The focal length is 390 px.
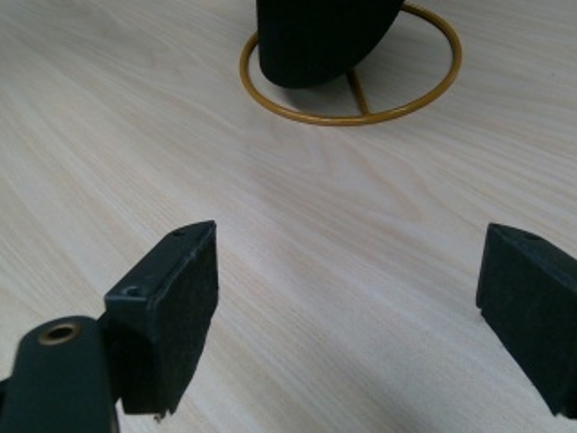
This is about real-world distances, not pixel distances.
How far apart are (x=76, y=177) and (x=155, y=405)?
0.22 meters

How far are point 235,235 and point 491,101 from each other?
0.582 ft

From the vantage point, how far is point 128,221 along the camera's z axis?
222 mm

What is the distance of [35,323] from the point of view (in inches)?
7.55

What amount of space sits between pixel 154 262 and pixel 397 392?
0.381 ft

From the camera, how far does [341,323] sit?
16.9 centimetres

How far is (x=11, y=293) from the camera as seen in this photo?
20.5 centimetres

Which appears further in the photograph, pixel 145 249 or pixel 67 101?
pixel 67 101

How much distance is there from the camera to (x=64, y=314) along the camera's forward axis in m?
0.19

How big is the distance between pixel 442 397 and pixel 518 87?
0.20 meters

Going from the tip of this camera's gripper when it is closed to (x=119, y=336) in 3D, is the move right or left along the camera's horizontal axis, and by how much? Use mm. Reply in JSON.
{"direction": "left", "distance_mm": 43}

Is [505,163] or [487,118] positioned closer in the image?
[505,163]

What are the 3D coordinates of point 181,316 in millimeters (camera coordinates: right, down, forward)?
(-20, 19, 75)

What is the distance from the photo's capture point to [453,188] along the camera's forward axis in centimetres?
20.3

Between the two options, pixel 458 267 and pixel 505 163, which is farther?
pixel 505 163

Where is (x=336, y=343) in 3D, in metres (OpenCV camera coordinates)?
(0.020, 0.054, 0.165)

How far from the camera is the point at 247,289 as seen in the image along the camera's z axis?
0.19 metres

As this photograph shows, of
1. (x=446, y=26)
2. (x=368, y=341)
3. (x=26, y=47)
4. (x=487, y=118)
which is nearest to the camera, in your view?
(x=368, y=341)

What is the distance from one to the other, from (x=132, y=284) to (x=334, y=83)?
0.23m

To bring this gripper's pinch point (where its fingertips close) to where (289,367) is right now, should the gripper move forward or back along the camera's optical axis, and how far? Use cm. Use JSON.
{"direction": "forward", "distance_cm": 5.0}

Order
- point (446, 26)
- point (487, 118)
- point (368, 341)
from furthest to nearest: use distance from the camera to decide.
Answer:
point (446, 26)
point (487, 118)
point (368, 341)

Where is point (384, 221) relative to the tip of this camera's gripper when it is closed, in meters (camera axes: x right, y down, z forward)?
(0.034, -0.004, 0.086)

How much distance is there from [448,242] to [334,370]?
81 mm

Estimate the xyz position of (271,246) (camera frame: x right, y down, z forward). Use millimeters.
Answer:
(-8, 15, 199)

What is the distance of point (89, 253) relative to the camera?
213 millimetres

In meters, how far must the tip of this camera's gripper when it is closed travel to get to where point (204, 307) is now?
0.04

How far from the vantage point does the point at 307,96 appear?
0.868 ft
